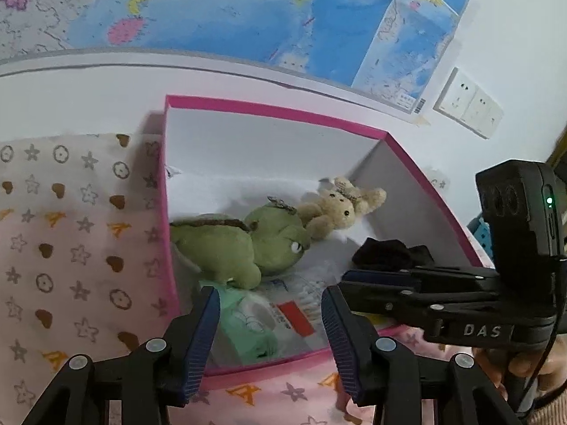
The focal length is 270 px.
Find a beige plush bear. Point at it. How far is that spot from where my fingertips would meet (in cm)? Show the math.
Where the fingertips would meet: at (271, 293), depth: about 13.1 cm
Beige plush bear: at (338, 207), depth: about 31.9 cm
Forward = object depth - fingertip depth = 31.9 - 13.1 = 18.8 cm
Right of the fingertips: about 7.9 cm
Down from the fingertips: about -5.2 cm
Total distance = sqrt(forward^2 + right^2 + down^2) = sqrt(18.8^2 + 7.9^2 + (-5.2)^2) = 21.0 cm
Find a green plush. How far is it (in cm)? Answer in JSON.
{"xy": [234, 251], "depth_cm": 20.9}
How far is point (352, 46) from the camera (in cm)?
27.1
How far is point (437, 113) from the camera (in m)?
0.385
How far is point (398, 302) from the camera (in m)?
0.142
